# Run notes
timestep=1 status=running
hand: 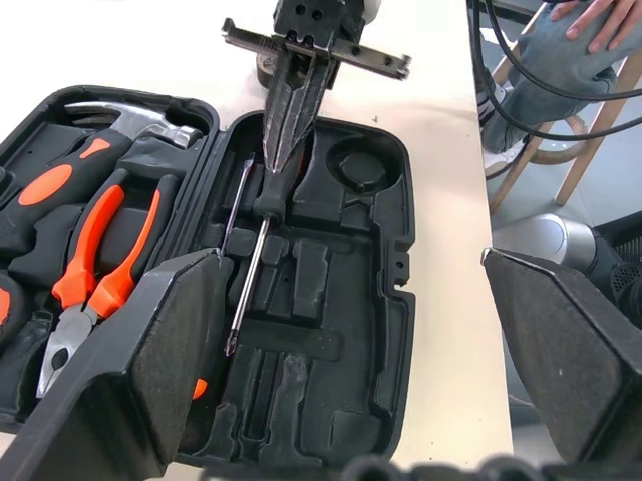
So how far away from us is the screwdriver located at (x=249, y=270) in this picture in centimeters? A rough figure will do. 24 centimetres.
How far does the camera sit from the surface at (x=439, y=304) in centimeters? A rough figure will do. 25 centimetres.
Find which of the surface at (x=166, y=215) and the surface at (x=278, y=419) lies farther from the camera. The surface at (x=166, y=215).
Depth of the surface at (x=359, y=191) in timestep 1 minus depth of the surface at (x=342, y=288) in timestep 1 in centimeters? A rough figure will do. 4 centimetres.
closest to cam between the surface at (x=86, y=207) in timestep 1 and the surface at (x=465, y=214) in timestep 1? The surface at (x=86, y=207) in timestep 1.
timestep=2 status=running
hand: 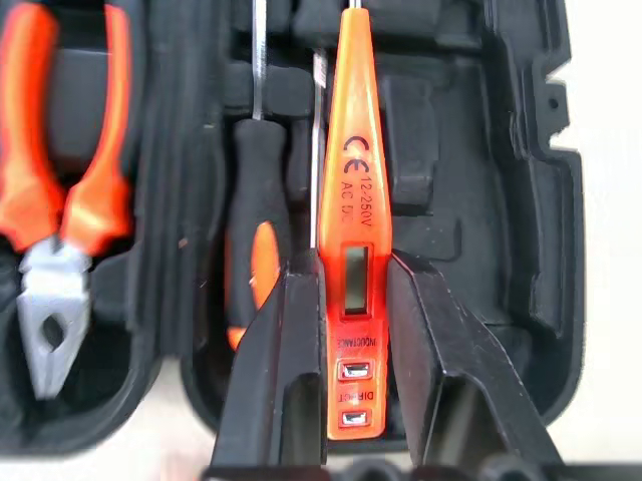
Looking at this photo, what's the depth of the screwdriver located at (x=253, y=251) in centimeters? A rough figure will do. 13 centimetres.
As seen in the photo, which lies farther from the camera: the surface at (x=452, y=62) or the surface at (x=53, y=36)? The surface at (x=452, y=62).
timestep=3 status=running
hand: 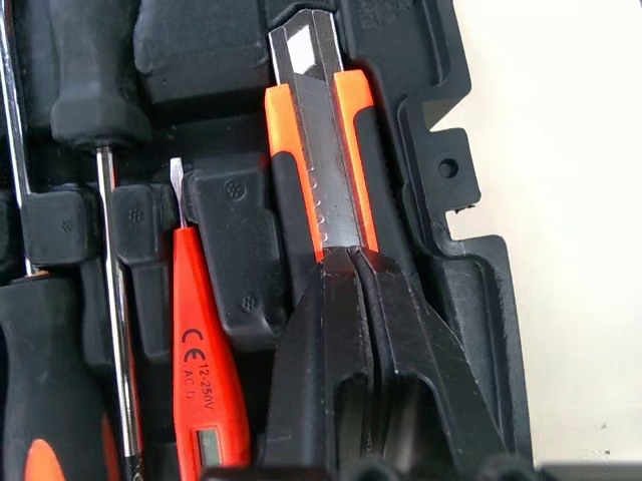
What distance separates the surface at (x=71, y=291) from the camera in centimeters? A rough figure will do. 10 centimetres.
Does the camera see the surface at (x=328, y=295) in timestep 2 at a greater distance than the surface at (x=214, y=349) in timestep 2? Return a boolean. False
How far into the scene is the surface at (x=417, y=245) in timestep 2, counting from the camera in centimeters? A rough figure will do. 15 centimetres.
